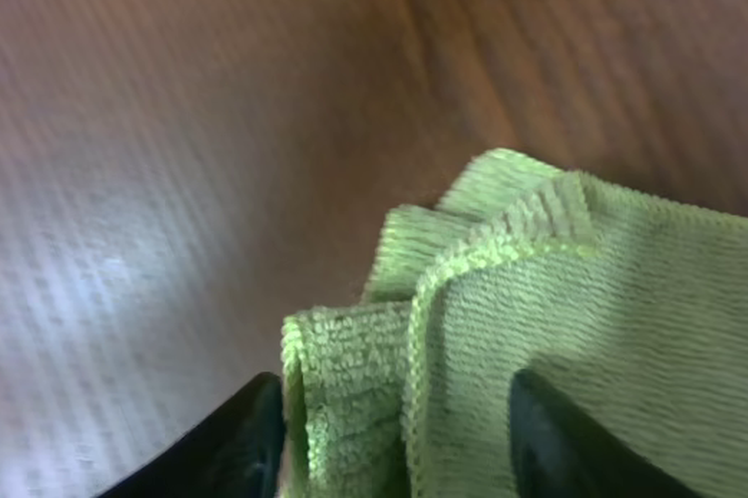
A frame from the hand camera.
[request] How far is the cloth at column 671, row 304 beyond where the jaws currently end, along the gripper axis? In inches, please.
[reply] Around 1.5 inches forward.
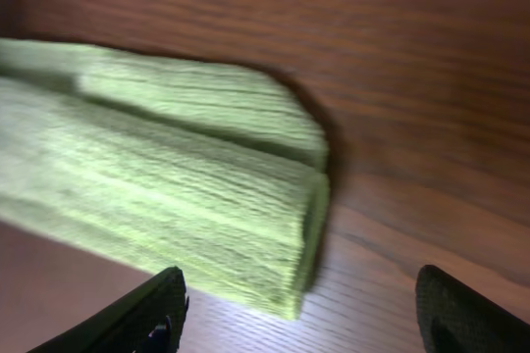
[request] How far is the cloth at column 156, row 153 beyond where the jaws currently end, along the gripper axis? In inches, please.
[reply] Around 3.4 inches forward.
